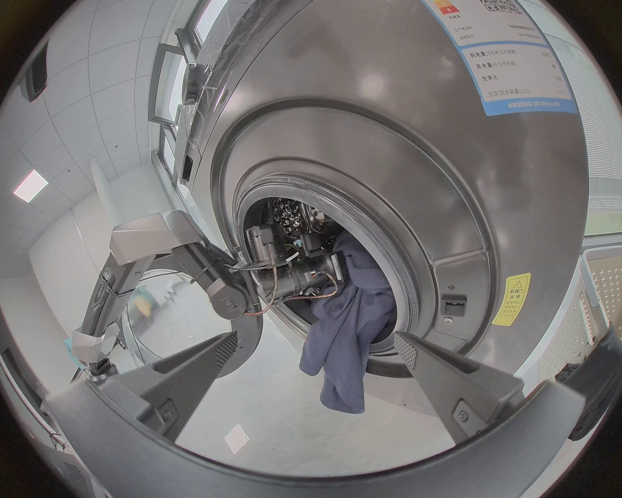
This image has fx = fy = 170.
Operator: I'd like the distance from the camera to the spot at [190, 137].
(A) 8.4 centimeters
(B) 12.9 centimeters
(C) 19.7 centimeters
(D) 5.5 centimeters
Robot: (C) 19.7 centimeters
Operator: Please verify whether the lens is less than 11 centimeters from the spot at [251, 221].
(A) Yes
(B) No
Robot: (B) No
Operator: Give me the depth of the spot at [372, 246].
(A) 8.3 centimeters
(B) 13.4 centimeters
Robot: (B) 13.4 centimeters
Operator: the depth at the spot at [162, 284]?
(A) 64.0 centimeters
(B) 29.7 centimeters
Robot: (B) 29.7 centimeters
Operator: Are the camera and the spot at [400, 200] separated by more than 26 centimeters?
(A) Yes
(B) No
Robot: (B) No
